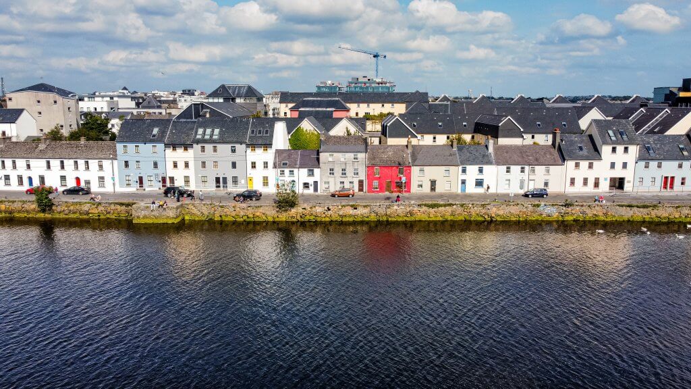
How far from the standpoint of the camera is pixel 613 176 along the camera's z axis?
68.5 m

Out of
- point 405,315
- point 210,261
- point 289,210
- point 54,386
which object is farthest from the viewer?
point 289,210

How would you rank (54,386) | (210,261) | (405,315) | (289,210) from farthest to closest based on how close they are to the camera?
(289,210)
(210,261)
(405,315)
(54,386)

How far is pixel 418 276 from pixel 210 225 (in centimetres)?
2691

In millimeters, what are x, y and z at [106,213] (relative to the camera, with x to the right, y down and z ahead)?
(-28329, 2277, 62375)

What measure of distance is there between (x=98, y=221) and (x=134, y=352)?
3425 centimetres

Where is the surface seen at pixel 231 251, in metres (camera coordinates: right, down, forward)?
(-10.83, 5.40, 49.88)

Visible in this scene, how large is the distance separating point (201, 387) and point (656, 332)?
2854 cm

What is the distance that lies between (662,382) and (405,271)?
66.3 ft

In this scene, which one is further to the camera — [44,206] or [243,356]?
[44,206]

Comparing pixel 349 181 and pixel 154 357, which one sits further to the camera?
pixel 349 181

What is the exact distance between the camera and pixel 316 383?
29.1 metres

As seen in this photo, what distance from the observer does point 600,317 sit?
36.3 meters

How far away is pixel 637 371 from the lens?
2998cm

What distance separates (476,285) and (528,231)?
722 inches

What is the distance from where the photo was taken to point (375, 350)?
32.2 metres

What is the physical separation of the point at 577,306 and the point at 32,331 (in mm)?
37194

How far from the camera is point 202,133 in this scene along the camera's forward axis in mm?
70125

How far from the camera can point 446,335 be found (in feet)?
111

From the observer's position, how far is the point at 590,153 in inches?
2689

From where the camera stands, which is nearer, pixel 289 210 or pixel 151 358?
pixel 151 358

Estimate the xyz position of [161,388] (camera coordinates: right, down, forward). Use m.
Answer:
(-9.96, 10.51, 28.53)

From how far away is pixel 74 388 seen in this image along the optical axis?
1122 inches
